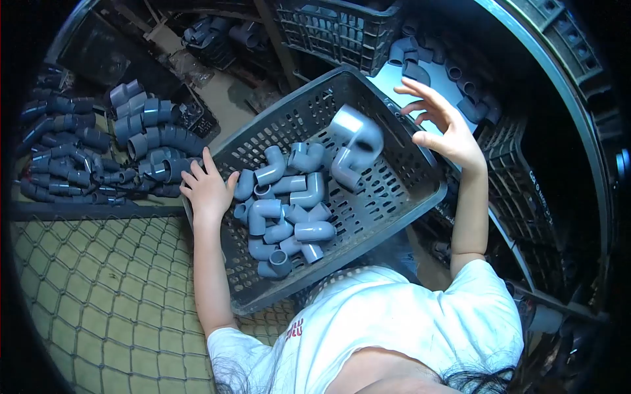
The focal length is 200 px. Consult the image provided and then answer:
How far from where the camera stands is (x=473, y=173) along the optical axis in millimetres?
228

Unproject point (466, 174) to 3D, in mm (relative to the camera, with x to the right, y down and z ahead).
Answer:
(218, -38, 245)

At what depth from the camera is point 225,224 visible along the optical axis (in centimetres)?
46.6

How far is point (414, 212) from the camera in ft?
0.934

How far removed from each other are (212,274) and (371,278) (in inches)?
12.09

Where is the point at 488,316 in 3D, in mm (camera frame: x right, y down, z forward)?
(185, 129, 137)

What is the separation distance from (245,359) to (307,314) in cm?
12.7

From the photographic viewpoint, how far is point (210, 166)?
0.358m

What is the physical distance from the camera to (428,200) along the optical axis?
0.932ft

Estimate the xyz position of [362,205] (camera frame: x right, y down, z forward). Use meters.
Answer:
(0.097, 0.012, 0.477)

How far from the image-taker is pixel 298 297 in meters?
0.490

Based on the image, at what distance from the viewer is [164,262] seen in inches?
17.75

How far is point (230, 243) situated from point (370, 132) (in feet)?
1.268

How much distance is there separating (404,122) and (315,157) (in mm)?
227

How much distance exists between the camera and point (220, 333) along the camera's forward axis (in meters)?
0.250

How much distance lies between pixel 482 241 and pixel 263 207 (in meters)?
0.451

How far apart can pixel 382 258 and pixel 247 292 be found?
0.323m

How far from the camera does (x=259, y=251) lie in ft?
1.523
